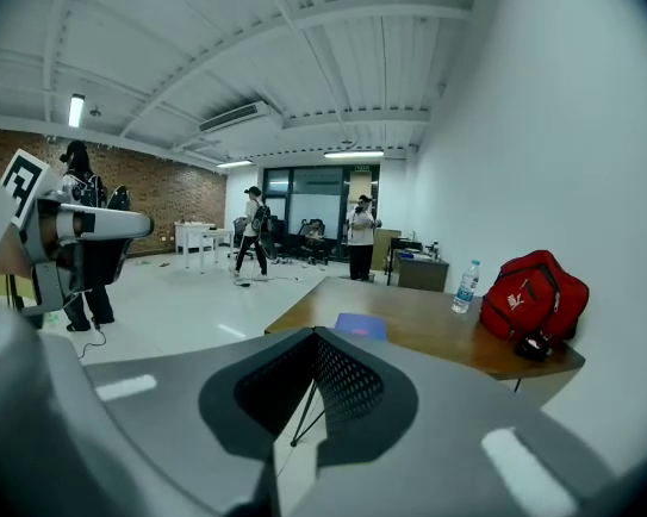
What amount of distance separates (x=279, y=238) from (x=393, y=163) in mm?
3531

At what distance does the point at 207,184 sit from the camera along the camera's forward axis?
4577 mm

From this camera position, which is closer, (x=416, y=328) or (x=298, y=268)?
(x=416, y=328)

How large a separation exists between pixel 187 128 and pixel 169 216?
2.31 meters

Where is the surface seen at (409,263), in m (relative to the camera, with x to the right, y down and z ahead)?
(0.842, 0.061, 1.685)

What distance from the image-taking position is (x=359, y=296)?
76.4 cm

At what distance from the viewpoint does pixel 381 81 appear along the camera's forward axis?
160.1 cm

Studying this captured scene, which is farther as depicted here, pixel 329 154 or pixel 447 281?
pixel 329 154

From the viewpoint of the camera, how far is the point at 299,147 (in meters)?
3.86

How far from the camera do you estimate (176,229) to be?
155.02 inches

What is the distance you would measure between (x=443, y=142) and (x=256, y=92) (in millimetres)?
2625

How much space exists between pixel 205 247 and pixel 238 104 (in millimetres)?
3753

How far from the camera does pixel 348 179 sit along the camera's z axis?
4.30 metres

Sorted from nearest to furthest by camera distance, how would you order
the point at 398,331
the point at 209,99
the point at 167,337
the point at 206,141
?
the point at 398,331 → the point at 167,337 → the point at 209,99 → the point at 206,141

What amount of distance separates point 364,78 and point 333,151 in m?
1.68

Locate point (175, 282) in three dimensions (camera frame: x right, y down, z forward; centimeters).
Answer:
(-226.8, 41.8, 230.2)

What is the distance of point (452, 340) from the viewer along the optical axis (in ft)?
1.47

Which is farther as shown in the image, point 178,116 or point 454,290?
point 178,116

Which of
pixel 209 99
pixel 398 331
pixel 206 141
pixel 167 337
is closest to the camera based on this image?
pixel 398 331

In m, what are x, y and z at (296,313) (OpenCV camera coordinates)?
(-0.089, 0.182, 0.577)

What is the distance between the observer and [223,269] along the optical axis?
124.87 inches

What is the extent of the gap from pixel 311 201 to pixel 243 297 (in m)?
3.31

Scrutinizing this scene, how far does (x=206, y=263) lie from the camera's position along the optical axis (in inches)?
134.18
